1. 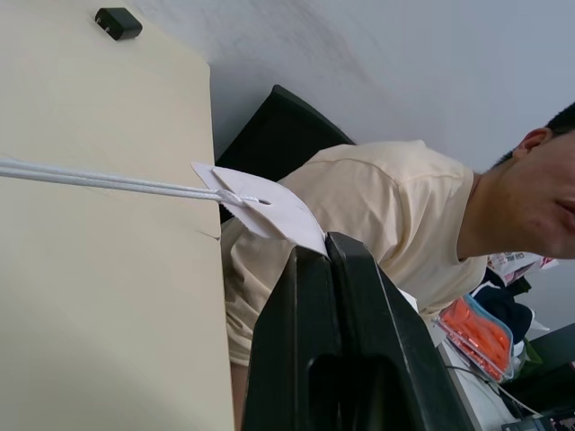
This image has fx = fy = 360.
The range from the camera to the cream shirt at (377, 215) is 16.4 in.
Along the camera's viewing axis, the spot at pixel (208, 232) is 16.5 in out.
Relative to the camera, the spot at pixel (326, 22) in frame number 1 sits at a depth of 26.3 in.
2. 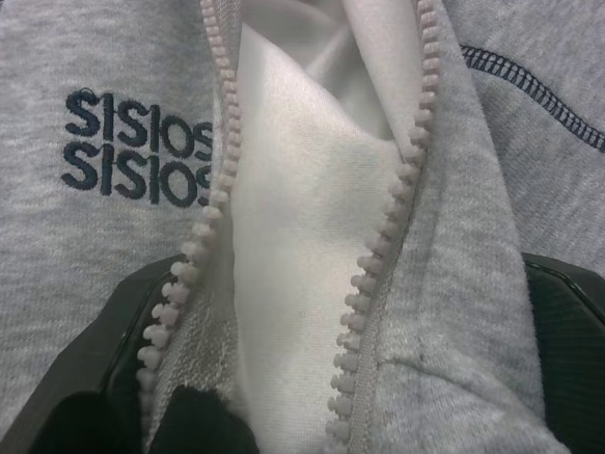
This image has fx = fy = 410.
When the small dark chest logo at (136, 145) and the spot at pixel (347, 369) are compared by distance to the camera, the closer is the spot at pixel (347, 369).
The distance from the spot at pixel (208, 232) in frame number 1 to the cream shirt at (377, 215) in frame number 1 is 7.9 in.
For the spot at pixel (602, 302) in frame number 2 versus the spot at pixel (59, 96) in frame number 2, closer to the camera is the spot at pixel (602, 302) in frame number 2.
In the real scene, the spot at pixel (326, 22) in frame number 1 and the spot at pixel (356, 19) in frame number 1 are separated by 2.3 in, point to point.
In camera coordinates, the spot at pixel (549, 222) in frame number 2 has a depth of 4.0 in.
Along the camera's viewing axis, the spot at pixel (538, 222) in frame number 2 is 4.0 in out.
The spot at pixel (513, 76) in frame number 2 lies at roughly 4.5 in from the camera.
